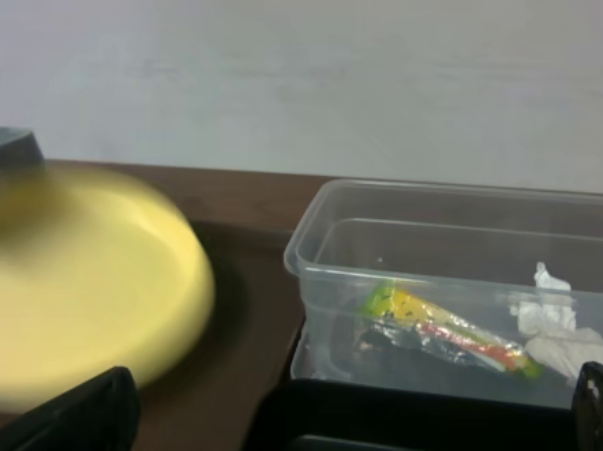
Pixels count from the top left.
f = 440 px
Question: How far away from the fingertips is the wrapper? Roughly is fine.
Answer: 8 inches

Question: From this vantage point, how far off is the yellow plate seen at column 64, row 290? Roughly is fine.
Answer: 12 inches

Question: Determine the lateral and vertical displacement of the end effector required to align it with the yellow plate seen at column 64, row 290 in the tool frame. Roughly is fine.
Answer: left: 8 inches, then down: 4 inches

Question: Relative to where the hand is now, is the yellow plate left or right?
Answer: left

